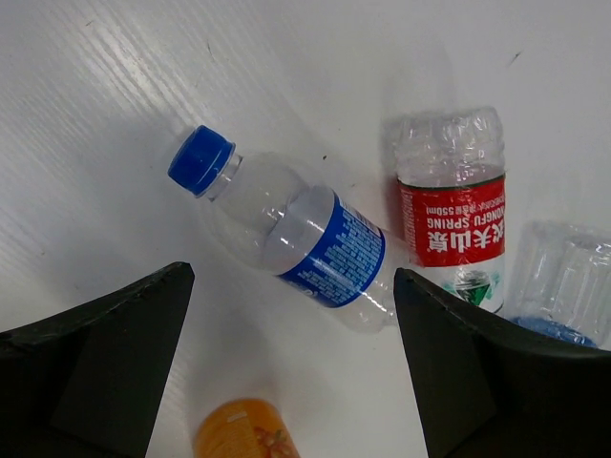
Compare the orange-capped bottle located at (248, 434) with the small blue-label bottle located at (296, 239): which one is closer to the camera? small blue-label bottle
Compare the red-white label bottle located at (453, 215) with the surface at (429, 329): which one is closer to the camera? surface at (429, 329)
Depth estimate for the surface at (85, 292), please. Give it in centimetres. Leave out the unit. 20.1
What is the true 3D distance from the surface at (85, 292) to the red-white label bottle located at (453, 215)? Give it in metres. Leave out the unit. 0.208
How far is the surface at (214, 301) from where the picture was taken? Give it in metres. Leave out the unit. 0.230
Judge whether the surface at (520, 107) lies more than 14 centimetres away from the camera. Yes
